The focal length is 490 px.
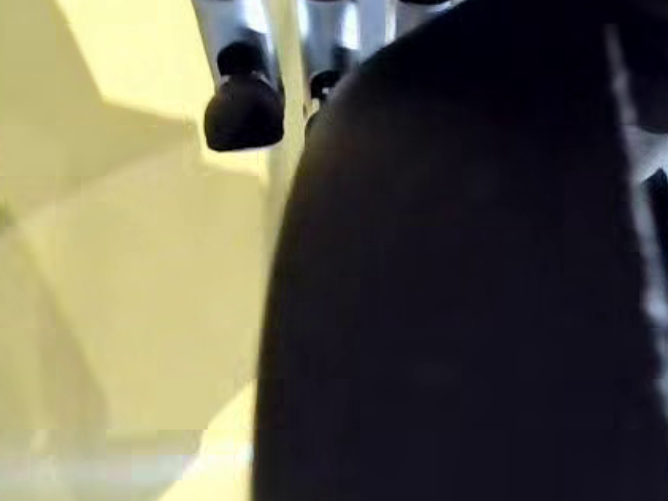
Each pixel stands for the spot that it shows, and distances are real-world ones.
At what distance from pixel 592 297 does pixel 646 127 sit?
37 millimetres

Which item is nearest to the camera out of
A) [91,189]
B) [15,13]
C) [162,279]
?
[15,13]

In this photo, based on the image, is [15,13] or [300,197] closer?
[300,197]

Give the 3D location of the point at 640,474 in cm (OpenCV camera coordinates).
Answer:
(2.4, 1.7, 3.8)

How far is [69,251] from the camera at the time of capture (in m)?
0.176

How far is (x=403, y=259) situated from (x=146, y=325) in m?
0.194

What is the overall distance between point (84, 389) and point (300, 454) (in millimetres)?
140

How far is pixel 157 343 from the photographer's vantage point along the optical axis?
23.0cm

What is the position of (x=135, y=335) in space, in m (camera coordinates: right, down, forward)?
(-0.082, 0.035, 0.215)

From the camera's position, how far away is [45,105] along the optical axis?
16.3cm

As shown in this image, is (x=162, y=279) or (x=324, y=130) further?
(x=162, y=279)

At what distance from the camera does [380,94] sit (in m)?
0.062

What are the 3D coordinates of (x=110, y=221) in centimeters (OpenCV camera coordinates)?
(-8.5, -1.2, 19.7)

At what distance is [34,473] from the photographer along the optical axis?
0.541 feet

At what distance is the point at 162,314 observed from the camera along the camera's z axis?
0.234 metres

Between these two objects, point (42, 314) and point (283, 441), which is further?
point (42, 314)

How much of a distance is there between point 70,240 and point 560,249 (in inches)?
6.76

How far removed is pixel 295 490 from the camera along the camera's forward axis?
73mm

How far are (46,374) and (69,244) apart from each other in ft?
0.139

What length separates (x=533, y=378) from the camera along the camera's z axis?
43mm

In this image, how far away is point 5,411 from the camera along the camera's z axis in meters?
0.154

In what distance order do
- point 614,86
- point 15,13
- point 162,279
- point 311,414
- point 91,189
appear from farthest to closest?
1. point 162,279
2. point 91,189
3. point 15,13
4. point 311,414
5. point 614,86
